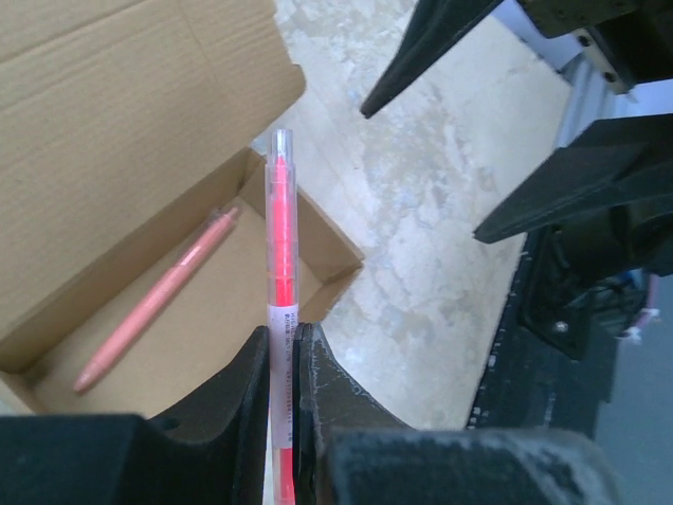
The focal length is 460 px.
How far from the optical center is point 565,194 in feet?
0.605

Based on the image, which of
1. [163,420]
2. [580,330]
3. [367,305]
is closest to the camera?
[163,420]

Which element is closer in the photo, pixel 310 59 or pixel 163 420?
pixel 163 420

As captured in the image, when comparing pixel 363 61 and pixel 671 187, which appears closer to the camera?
pixel 671 187

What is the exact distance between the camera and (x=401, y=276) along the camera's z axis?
0.356 metres

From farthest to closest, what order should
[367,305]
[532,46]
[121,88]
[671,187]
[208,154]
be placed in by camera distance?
[532,46]
[367,305]
[208,154]
[121,88]
[671,187]

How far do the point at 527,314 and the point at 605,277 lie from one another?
7.6 cm

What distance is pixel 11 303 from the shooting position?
18.9cm

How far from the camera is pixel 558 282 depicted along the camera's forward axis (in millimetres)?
416

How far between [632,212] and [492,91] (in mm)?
208

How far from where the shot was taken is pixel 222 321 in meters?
0.281

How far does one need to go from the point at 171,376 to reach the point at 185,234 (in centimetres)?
8.8

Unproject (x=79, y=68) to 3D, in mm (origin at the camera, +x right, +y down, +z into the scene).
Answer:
(-116, -83, 199)

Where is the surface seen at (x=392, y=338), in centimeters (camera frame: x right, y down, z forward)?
(4.0, 6.3, 33.4)

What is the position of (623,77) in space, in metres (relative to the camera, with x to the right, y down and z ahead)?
(0.120, -0.073, 0.196)

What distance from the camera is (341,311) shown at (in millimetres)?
323

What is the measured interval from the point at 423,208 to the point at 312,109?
124 millimetres

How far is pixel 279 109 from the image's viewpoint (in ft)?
0.869

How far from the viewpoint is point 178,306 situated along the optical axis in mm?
272

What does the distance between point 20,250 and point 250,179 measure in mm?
140

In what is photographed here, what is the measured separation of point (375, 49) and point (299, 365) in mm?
390

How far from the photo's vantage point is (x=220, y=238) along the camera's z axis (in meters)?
0.295

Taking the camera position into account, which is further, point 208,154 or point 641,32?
point 208,154
